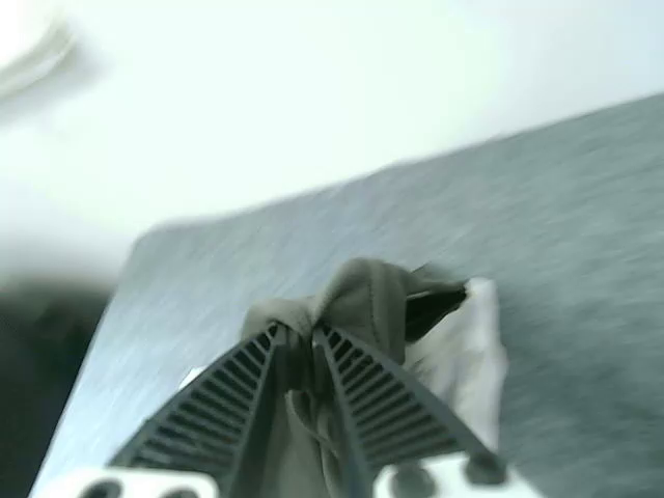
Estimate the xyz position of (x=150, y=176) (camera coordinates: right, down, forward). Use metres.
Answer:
(-0.231, -0.095, 0.605)

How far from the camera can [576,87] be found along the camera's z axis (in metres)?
0.457

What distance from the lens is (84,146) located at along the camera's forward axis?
0.574 metres

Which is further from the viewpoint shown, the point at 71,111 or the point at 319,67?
the point at 71,111

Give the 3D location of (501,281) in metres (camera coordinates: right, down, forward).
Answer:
(0.146, 0.027, 0.400)

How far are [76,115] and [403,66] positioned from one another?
375mm

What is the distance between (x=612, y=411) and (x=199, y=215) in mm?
518

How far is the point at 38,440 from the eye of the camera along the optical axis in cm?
70.4

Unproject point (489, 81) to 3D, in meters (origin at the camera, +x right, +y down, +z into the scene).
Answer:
(0.155, -0.165, 0.461)

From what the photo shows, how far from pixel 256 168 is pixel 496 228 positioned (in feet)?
0.962

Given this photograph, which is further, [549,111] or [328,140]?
[328,140]

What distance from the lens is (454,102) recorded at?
48.0cm

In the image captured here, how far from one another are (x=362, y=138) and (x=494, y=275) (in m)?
0.217

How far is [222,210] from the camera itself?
0.636 m

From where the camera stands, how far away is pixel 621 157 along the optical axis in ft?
1.400

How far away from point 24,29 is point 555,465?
585 millimetres

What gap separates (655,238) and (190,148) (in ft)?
1.571

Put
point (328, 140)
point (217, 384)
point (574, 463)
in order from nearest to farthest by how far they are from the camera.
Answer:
point (217, 384) < point (574, 463) < point (328, 140)

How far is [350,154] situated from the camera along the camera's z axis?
0.542 meters

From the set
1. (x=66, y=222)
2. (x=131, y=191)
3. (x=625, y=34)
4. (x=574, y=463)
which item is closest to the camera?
(x=574, y=463)

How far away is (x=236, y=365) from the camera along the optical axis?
0.108m

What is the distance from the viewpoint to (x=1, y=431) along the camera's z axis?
0.658 metres

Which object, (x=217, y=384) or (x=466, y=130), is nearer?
(x=217, y=384)
